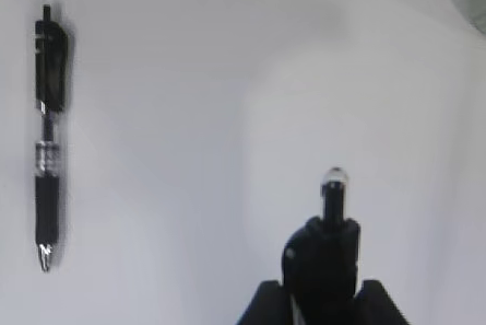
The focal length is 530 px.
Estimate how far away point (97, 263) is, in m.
0.307
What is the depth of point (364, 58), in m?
0.311
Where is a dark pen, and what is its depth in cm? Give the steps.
Location: (51, 39)
Edge pixels: (51, 21), (51, 266)
Size in pixels = 266 − 21 = 245 px
Real size ≈ 13.4 cm
Depth = focal length × real size / size in pixels = 530 × 13.4 / 245 = 29.0 cm
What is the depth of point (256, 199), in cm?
31.1
